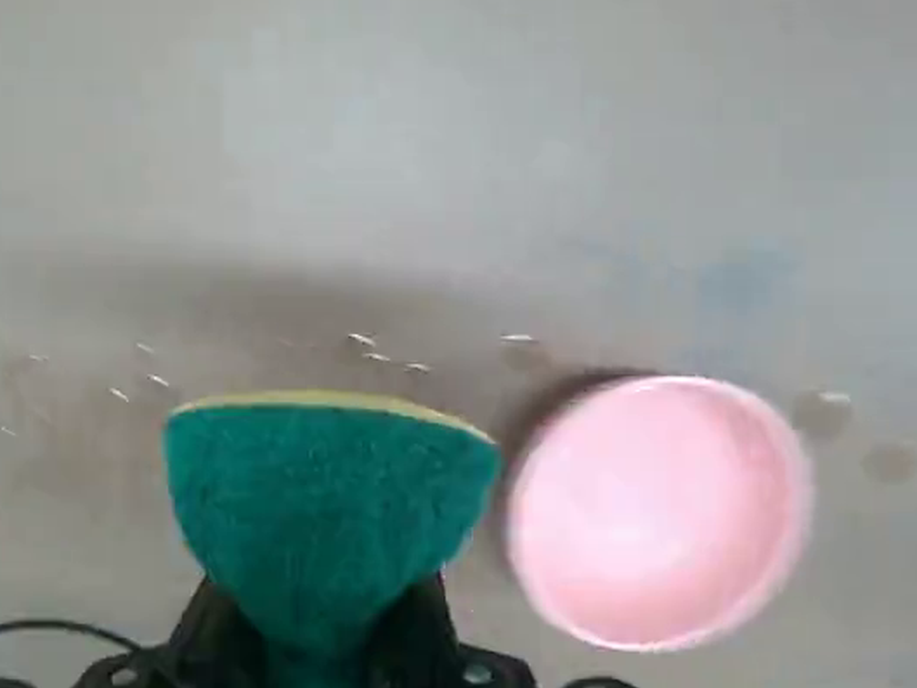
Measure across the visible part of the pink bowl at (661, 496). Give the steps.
Real size ≈ 13.9 cm
Edge pixels: (508, 513), (808, 513)
Size in the image = 808 - 508 = 300 px
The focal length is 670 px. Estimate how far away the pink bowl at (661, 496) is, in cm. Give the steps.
Depth = focal length * real size / size in the image = 670 * 13.9 / 300 = 31.0 cm
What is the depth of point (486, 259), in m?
0.328
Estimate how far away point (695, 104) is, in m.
0.313
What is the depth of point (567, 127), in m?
0.315
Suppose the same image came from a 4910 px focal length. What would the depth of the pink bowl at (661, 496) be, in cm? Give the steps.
Depth = focal length * real size / size in the image = 4910 * 13.9 / 300 = 227.5 cm
